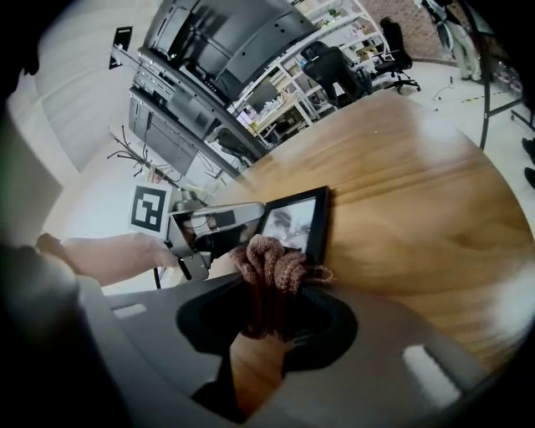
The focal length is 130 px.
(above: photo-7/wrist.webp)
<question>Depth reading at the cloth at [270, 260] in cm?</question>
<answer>Around 9.1 cm.</answer>
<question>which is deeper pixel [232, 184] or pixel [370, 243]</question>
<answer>I think pixel [232, 184].</answer>
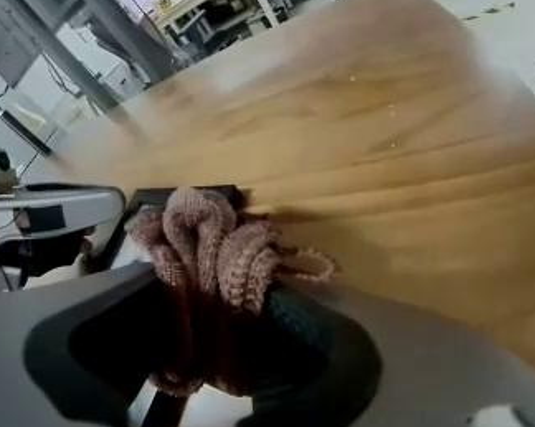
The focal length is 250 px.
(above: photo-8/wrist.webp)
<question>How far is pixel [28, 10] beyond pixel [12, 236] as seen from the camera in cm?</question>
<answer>That's about 13.4 cm.</answer>
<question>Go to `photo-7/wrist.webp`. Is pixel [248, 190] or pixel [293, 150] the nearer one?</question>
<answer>Pixel [293, 150] is the nearer one.</answer>
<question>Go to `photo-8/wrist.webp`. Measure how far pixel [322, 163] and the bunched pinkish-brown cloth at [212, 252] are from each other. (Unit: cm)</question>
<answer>It comes to 10.0 cm.</answer>
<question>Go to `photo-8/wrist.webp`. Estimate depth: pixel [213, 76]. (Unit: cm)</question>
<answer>Maybe 31.2 cm.</answer>
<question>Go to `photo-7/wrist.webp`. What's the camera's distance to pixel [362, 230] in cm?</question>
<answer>About 10.2 cm.</answer>
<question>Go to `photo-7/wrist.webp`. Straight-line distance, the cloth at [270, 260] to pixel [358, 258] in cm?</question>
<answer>About 7.6 cm apart.</answer>
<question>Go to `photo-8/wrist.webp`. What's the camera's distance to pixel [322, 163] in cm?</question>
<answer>Roughly 16.2 cm from the viewpoint.</answer>
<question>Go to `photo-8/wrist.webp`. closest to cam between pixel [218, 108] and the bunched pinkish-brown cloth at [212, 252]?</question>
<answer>the bunched pinkish-brown cloth at [212, 252]</answer>
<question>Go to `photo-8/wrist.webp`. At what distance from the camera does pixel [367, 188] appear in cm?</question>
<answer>I'd estimate 14.0 cm.</answer>
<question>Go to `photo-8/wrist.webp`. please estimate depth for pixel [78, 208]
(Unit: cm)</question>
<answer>Roughly 15.1 cm.</answer>
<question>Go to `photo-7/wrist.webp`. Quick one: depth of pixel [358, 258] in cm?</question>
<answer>The camera is 9.2 cm from pixel [358, 258].</answer>
